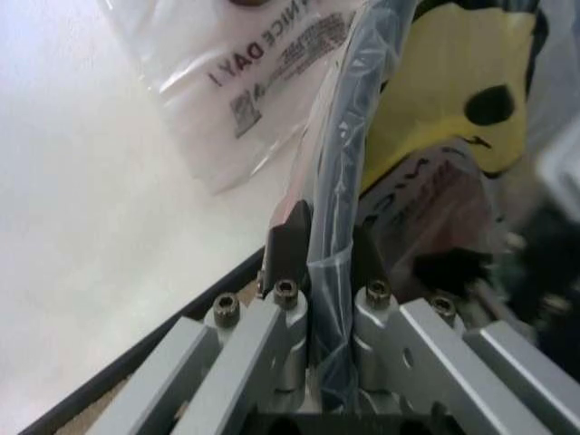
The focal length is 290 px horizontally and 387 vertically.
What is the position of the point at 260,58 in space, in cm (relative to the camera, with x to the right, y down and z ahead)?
(-3.1, -13.2, 32.0)

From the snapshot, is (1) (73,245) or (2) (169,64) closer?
(2) (169,64)

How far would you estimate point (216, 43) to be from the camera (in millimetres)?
288

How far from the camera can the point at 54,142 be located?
293 mm

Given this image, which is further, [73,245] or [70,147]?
[73,245]

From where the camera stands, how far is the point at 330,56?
1.215 feet

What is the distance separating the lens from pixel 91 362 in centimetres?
50.8

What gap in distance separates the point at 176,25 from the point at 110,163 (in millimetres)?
145

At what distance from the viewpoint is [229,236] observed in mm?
494

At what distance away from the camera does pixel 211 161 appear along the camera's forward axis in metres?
0.357

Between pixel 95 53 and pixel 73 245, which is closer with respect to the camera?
pixel 95 53

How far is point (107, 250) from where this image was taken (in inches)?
15.53

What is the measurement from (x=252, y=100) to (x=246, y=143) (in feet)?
0.144

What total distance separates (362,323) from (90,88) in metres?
0.310

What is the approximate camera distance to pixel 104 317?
462 millimetres

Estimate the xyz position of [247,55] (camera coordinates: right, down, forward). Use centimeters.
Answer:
(-4.3, -13.0, 31.0)

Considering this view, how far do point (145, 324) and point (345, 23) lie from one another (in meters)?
0.483
